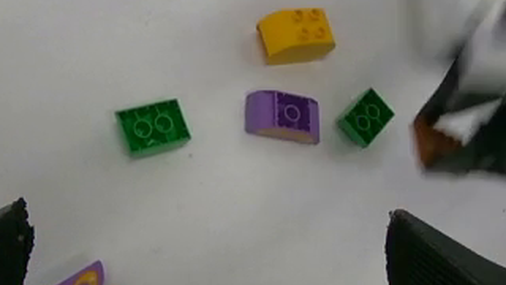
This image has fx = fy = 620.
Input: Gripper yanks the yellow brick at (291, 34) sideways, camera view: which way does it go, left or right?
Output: Left.
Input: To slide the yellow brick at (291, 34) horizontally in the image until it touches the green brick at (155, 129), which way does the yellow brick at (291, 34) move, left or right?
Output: Left.
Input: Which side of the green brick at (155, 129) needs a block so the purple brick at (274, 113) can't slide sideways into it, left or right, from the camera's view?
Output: Right.
